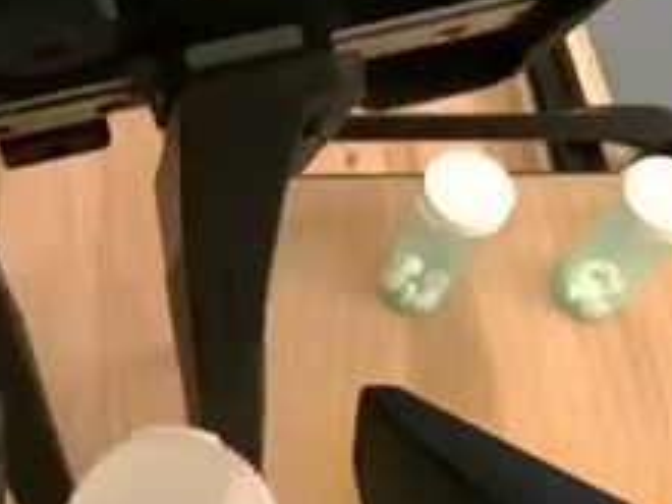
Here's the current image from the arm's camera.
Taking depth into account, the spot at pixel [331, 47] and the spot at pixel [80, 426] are 0.332 m apart.
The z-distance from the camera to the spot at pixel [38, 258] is 0.496 m.
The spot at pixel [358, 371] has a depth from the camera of 0.338 m.
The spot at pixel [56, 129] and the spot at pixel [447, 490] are 0.115 m apart.
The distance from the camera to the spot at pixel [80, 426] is 0.456 m.
